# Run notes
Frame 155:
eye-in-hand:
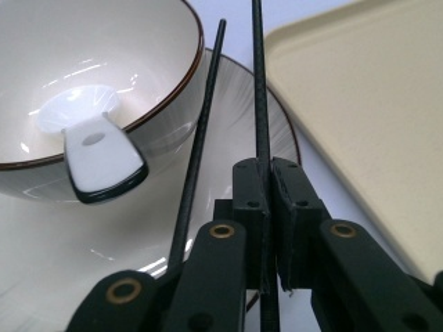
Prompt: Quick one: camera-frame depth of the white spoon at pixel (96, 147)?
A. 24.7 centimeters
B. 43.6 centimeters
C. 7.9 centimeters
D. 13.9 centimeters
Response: C

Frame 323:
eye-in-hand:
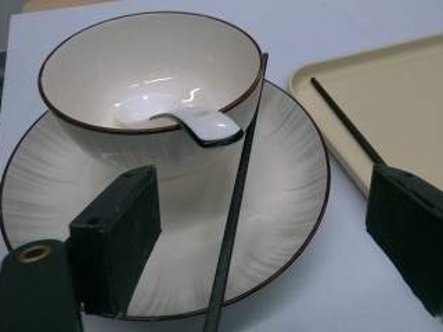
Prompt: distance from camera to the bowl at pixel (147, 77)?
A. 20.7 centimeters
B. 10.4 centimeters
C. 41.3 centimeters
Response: A

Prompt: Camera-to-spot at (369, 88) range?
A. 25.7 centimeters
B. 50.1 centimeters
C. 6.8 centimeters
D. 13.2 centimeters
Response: A

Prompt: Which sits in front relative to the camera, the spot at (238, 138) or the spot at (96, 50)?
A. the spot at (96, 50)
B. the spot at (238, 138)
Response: B

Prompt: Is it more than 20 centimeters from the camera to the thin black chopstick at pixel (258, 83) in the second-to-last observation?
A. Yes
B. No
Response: B

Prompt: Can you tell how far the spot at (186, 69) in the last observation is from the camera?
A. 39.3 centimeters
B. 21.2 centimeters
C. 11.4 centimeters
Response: B

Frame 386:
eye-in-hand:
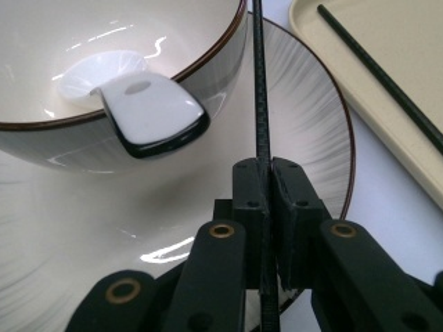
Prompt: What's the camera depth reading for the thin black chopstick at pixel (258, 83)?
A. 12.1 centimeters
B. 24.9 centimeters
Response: A

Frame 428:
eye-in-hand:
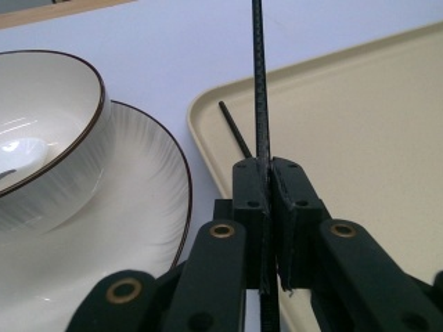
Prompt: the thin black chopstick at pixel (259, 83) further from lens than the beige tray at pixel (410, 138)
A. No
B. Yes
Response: A

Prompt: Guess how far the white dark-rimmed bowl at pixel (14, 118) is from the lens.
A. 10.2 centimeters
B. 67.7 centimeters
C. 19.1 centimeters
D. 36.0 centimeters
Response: C

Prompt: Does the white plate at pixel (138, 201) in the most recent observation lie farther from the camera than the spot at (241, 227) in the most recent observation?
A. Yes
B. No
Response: A

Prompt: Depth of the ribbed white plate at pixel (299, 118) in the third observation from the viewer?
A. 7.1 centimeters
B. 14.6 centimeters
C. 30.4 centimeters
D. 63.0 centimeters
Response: B

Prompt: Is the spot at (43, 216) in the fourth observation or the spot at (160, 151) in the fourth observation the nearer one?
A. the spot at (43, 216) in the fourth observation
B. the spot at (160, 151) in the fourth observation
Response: A

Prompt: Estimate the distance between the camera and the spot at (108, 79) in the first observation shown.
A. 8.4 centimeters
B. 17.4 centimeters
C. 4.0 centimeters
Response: B

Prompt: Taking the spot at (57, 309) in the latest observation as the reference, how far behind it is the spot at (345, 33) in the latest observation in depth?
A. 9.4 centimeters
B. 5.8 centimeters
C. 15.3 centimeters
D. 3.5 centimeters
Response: C

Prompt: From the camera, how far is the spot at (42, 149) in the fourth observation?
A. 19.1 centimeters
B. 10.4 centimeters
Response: A

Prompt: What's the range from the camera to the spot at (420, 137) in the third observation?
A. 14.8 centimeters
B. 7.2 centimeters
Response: A

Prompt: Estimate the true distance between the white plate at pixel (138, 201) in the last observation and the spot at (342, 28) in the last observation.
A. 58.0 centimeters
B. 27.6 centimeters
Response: B

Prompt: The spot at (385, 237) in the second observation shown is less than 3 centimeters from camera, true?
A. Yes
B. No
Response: B

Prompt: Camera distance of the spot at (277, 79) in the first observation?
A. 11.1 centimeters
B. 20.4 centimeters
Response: B

